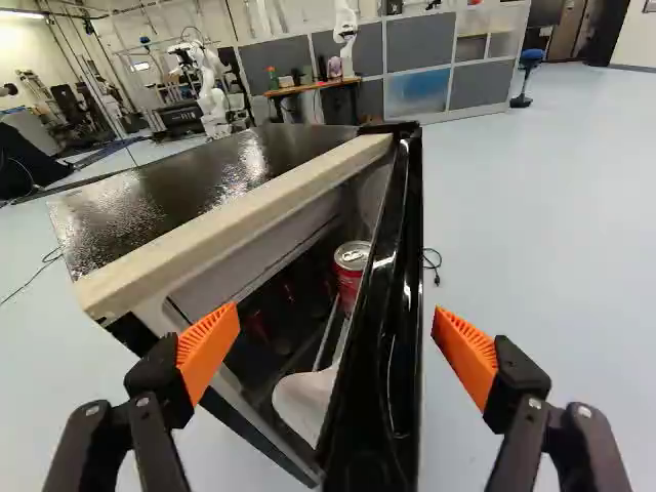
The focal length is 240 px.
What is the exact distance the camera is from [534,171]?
1.979 meters

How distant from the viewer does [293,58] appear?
269.2cm

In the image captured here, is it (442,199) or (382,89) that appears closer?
(442,199)

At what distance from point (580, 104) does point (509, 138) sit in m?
1.947

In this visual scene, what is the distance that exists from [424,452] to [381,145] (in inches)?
31.68

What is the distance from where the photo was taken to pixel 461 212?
1651 millimetres

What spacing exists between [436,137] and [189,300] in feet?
11.038

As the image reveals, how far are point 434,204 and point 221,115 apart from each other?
7.188 feet

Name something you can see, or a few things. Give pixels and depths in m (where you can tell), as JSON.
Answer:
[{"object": "red can", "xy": [351, 275]}, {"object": "fridge", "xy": [145, 196], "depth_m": 0.327}]

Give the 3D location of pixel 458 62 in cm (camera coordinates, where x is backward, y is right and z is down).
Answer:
(-304.2, 151.2, -249.6)

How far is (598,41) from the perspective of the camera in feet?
17.975

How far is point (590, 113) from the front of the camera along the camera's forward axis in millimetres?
2966

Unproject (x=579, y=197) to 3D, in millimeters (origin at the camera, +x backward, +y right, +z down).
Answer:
(-1623, 1630, -415)

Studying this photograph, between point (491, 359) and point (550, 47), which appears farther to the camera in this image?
point (550, 47)

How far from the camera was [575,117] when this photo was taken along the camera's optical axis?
114.70 inches

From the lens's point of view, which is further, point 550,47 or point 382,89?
point 550,47

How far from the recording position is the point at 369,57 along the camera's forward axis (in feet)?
9.554

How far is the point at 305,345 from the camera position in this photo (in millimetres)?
601
